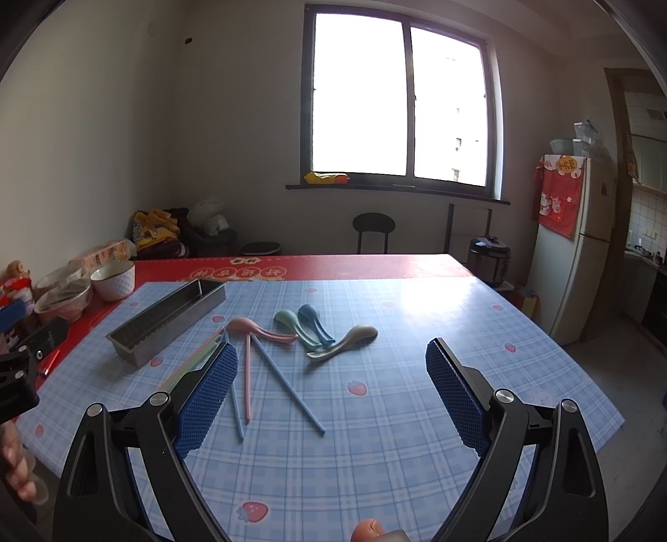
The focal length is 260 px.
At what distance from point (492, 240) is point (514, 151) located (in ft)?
2.644

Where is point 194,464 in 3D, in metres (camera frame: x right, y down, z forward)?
(-0.144, 0.201, 0.193)

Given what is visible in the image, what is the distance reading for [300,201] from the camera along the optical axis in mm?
1459

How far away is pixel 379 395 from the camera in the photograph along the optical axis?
308 mm

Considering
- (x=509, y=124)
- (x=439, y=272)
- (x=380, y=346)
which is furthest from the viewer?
(x=509, y=124)

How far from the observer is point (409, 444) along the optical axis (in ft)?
0.763

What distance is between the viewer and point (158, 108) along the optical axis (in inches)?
40.33

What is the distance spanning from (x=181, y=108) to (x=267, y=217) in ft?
3.157

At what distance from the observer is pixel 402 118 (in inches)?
55.88

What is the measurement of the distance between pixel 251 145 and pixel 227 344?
4.976 feet

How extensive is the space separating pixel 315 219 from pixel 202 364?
1251 mm

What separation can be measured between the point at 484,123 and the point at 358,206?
125.1 centimetres

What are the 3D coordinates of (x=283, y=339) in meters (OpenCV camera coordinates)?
(-0.074, 0.101, 0.410)

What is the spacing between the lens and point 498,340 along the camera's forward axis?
0.398 meters

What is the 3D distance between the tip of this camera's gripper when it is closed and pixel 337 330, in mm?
327

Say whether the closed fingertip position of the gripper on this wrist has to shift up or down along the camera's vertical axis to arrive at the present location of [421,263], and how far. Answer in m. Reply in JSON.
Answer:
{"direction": "up", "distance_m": 0.079}

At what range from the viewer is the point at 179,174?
1.328 meters

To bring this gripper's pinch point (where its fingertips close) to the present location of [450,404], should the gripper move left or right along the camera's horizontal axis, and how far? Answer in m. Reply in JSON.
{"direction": "right", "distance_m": 0.046}

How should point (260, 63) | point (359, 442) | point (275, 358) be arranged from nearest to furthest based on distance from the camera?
point (359, 442)
point (275, 358)
point (260, 63)

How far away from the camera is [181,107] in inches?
46.05

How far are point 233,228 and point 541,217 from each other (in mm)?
2138

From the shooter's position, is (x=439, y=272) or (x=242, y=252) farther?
(x=242, y=252)

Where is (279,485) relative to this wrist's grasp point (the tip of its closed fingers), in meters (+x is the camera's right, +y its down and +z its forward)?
(-0.049, 0.168, 0.059)

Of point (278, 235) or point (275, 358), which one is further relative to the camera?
point (278, 235)

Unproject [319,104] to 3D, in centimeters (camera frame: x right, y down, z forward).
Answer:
(-6.0, -109.2, 136.2)

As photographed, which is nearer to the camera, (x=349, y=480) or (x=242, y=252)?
(x=349, y=480)

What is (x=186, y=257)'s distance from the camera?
108.7 centimetres
